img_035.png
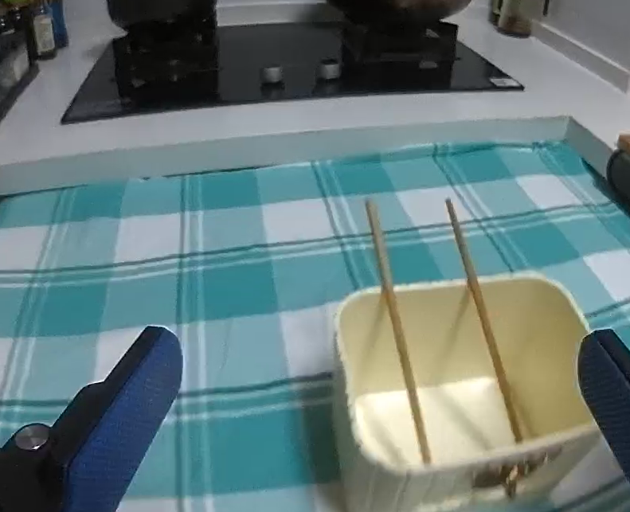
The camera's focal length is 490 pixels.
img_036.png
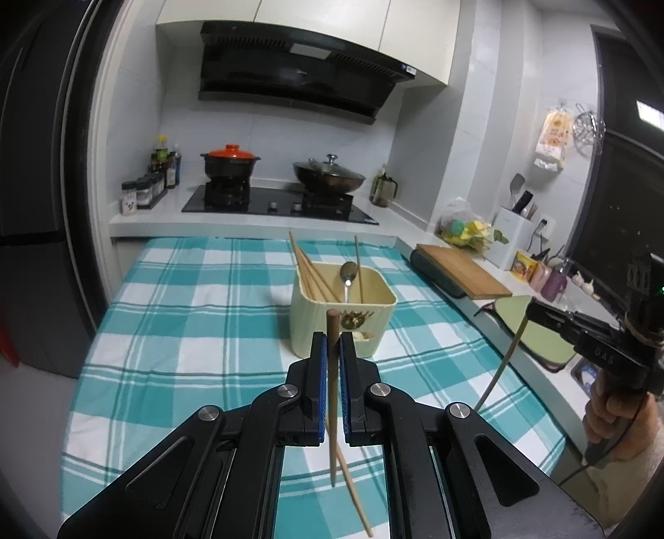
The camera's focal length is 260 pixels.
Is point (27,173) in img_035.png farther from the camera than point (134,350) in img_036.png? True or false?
True
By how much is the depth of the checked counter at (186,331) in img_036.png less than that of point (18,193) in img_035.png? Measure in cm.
19 centimeters
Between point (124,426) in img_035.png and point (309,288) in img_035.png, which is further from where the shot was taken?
Point (309,288) in img_035.png
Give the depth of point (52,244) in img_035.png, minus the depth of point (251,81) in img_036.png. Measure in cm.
-31 centimeters
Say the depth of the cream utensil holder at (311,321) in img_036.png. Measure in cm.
38 centimeters
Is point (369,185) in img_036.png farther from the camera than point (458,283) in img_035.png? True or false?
True
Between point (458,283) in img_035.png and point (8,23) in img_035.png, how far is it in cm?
97 centimeters
